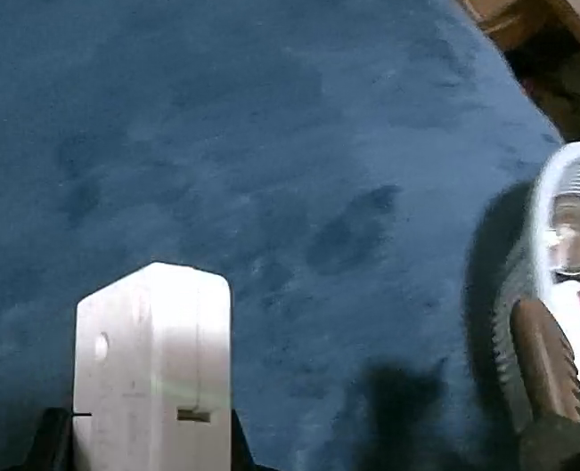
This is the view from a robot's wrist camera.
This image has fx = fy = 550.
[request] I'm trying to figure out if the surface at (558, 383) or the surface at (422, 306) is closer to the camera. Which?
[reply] the surface at (558, 383)
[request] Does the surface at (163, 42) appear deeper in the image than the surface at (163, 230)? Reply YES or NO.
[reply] YES
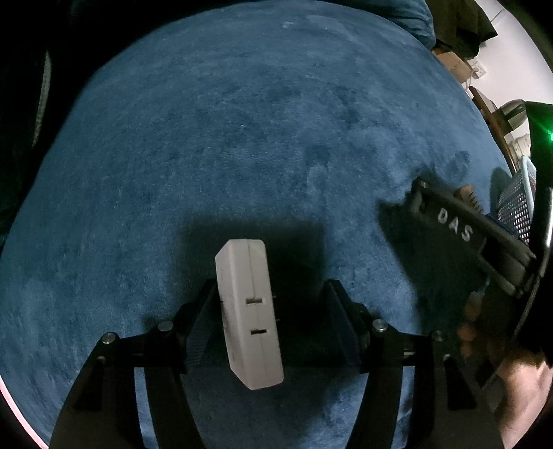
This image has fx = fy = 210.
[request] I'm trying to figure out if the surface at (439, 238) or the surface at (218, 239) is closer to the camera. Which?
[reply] the surface at (218, 239)
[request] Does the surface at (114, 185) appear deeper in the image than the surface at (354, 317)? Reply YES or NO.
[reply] YES
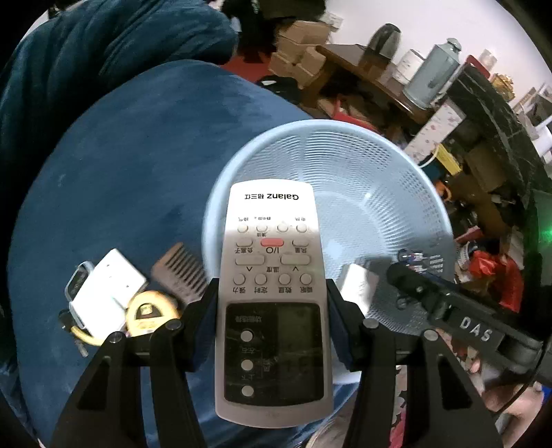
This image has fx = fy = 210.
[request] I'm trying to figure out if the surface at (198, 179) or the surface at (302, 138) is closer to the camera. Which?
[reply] the surface at (302, 138)
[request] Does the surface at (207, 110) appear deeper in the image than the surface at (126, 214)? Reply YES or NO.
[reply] YES
